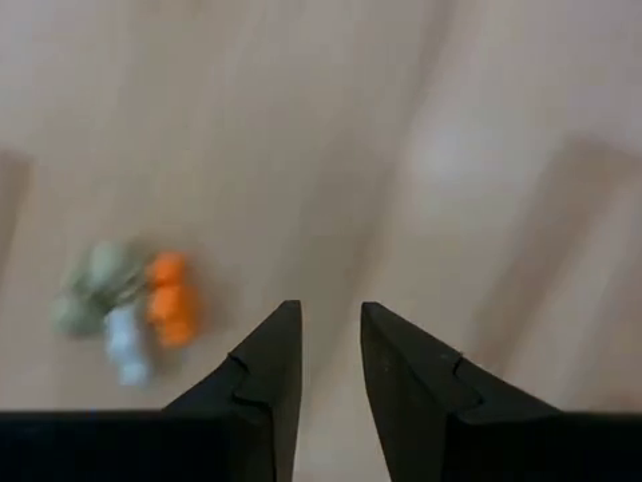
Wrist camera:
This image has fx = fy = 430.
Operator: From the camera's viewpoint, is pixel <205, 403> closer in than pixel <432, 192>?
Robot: yep
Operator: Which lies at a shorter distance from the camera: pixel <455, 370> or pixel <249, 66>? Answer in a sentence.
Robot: Pixel <455, 370> is nearer the lens.
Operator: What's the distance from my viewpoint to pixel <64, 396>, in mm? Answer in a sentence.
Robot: Its depth is about 187 mm.
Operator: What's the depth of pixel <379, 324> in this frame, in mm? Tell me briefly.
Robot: Depth: 90 mm.
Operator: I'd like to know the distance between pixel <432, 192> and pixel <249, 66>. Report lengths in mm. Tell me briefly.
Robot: Around 87 mm.
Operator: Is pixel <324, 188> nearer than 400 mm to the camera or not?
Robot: yep
